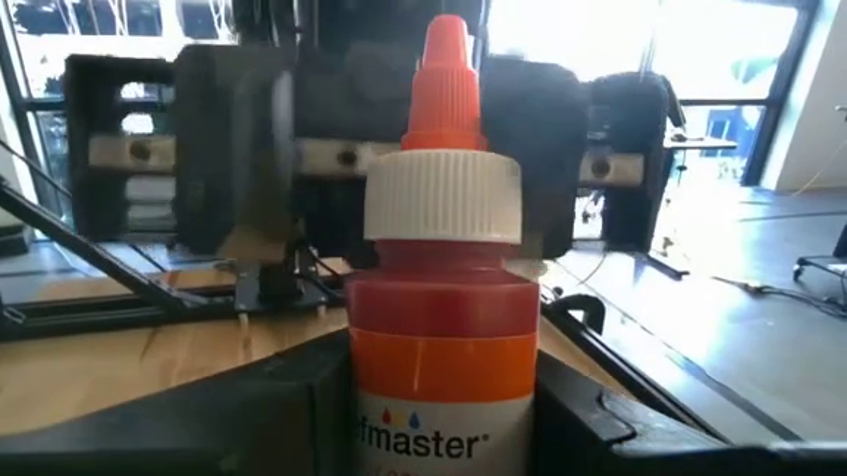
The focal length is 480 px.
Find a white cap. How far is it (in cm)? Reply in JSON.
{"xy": [444, 191], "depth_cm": 7.5}
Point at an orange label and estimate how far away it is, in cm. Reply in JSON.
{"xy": [424, 369], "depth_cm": 7.2}
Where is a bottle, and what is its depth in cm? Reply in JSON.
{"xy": [444, 310], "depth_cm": 7.0}
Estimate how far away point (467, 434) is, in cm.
7.2
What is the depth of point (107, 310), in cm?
64.6
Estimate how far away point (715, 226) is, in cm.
353.3
